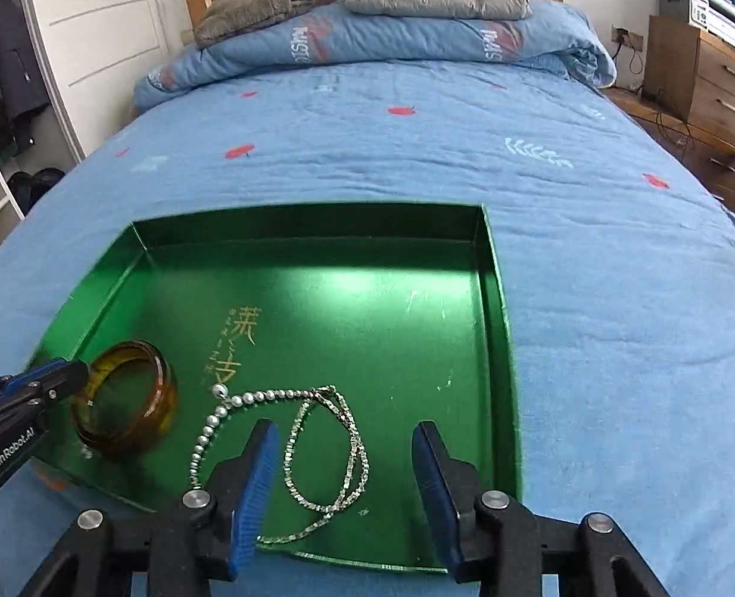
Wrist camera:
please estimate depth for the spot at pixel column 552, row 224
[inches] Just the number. 11.4
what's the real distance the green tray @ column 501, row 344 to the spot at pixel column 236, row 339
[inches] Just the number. 6.0
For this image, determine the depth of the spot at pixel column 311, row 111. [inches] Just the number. 22.2
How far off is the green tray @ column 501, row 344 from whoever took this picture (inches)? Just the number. 6.7
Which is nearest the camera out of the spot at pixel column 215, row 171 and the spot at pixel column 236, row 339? spot at pixel column 236, row 339
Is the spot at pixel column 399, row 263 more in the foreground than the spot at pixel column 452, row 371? No.
